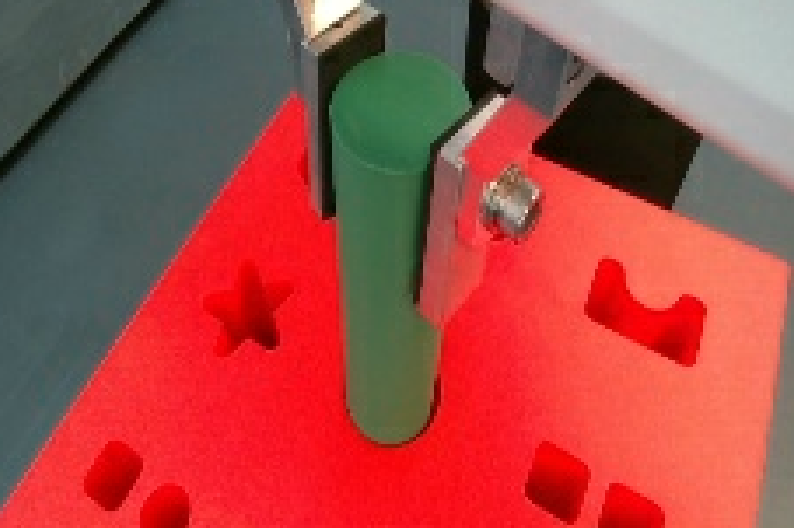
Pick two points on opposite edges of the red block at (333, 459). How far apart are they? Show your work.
True span ≈ 24.0 cm
Opposite edges: (68, 418), (752, 525)
Span in the image = √((752 - 68)² + (525 - 418)²) = 692 px
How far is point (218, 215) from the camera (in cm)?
24.7
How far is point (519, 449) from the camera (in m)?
0.190
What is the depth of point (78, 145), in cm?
35.3
